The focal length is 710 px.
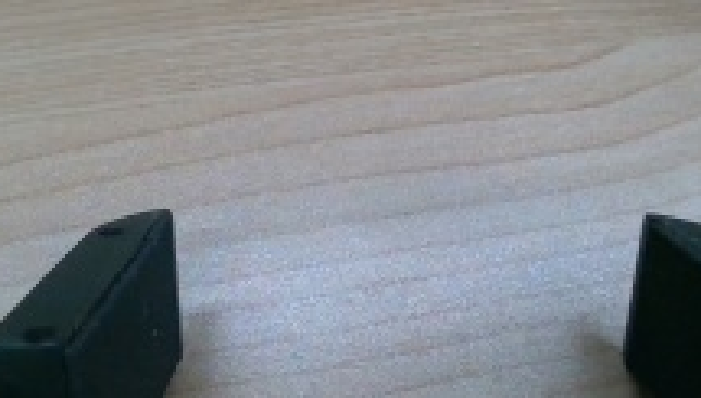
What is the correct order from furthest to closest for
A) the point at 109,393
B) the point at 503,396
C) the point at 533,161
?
the point at 533,161, the point at 503,396, the point at 109,393

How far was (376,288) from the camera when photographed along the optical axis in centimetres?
11.2

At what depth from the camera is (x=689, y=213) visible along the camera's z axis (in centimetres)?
12.0

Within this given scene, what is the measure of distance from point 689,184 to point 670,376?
0.166ft

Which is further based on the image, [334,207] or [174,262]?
[334,207]

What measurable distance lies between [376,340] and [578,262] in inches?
1.40

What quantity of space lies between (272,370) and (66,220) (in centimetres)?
4.4

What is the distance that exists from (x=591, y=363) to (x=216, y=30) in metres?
0.09

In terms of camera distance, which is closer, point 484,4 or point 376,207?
point 376,207

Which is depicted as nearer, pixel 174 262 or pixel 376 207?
pixel 174 262

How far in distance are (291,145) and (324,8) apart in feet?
0.11

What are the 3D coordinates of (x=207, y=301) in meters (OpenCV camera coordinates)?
(-0.023, 0.016, 0.111)

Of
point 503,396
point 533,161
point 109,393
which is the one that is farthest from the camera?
point 533,161

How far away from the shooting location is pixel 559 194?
0.399 feet

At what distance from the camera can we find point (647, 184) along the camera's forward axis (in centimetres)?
12.3

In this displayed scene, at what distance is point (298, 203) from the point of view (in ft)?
0.39

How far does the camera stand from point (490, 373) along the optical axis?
10.5cm

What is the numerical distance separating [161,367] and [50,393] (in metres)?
0.02

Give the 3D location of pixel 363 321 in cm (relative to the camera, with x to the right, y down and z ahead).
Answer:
(0.2, 1.9, 10.9)

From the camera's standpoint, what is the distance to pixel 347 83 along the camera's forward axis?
0.438 feet

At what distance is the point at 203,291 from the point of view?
0.366ft

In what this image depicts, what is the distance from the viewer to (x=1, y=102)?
130 millimetres

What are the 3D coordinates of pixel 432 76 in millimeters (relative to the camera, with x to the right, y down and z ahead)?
(15, -23, 134)
